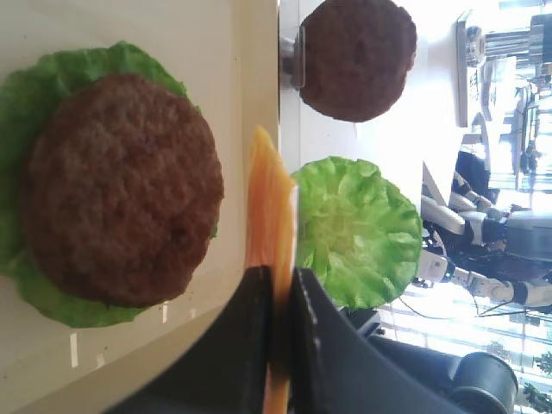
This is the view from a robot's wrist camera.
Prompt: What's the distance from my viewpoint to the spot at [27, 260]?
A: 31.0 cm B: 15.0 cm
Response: B

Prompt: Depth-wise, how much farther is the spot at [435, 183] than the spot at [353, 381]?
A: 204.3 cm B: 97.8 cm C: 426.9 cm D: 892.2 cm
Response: B

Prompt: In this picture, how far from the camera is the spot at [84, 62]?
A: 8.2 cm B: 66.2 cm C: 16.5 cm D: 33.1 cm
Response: C

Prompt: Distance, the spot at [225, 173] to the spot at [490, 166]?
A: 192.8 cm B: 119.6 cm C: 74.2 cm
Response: A

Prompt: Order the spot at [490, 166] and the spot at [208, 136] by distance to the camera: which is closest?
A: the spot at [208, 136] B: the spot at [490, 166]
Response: A

